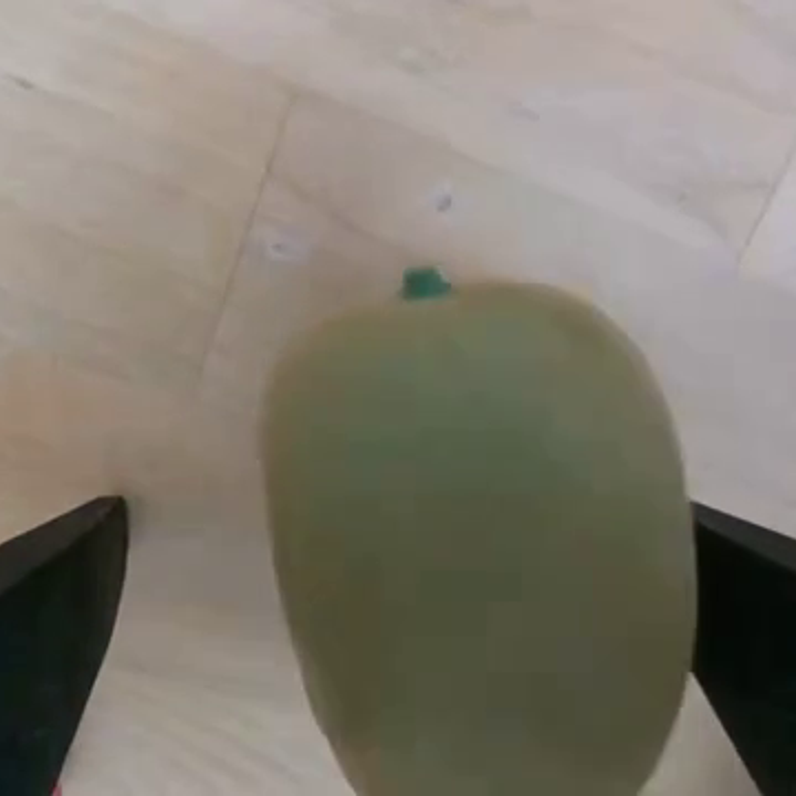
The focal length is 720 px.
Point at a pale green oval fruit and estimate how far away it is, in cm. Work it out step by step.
Position in the image: (474, 509)
Edge pixels: (273, 538), (693, 538)
Span in the image = 693 - 273 = 420 px
Actual span ~ 4.9 cm
Distance from the camera = focal length * actual span / span in the image = 720 * 4.9 / 420 = 8.4 cm
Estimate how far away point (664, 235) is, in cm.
10.8
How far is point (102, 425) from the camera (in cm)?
10.9
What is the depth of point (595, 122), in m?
0.103
